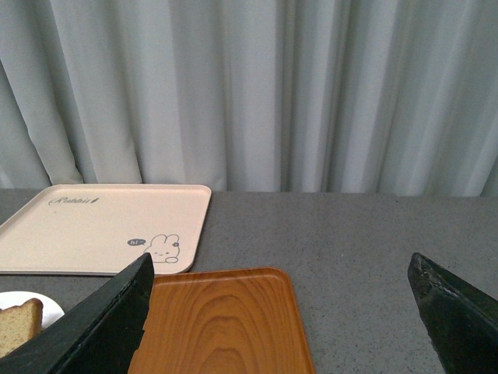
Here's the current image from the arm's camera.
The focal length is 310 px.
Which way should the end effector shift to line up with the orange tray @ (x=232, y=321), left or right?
Left.
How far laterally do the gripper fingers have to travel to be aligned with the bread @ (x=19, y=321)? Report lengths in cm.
Left by 26.4 centimetres.
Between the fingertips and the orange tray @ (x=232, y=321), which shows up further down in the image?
The orange tray @ (x=232, y=321).
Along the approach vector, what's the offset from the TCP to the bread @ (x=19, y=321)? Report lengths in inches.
5.8 inches.
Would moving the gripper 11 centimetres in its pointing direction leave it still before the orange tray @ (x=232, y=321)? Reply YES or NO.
YES.
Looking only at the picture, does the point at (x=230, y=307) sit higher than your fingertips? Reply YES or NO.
NO.
